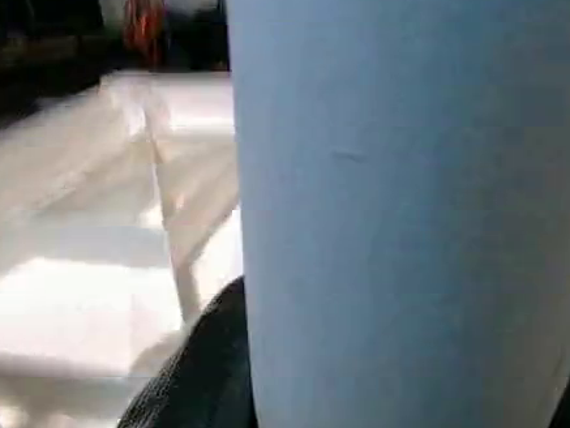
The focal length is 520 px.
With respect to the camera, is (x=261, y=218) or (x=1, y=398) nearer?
(x=261, y=218)

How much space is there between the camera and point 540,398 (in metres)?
0.058

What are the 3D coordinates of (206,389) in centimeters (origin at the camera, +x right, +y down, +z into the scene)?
(-1.0, 2.3, 6.8)

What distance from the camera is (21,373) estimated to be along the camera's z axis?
8.65 inches

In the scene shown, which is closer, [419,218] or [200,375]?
[419,218]

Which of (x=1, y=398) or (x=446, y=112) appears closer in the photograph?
(x=446, y=112)

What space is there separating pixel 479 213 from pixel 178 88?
0.570m

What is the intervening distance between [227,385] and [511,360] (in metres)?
0.037

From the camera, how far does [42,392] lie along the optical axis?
209 millimetres

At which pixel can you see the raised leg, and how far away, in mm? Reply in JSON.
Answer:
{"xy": [442, 200], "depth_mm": 45}

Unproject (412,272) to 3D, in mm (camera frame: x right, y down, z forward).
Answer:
(12, 6, 49)

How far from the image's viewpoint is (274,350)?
0.061m

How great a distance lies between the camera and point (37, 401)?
8.03 inches

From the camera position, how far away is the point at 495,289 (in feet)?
0.159

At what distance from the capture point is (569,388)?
2.57 inches

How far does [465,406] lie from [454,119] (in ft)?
0.107

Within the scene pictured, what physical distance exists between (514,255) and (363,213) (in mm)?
15

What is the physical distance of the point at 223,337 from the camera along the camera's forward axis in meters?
0.077
